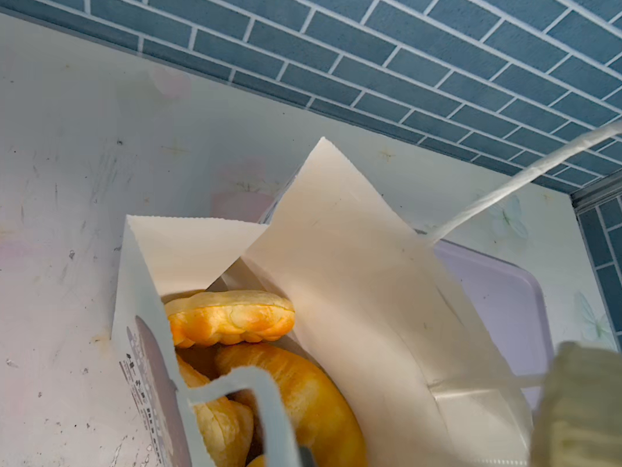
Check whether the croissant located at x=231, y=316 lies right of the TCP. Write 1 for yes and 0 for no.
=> 0
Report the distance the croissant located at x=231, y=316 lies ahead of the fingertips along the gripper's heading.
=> Roughly 0.138 meters.
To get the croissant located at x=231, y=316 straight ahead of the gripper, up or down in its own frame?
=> Down.
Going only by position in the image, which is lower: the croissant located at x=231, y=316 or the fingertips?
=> The fingertips.
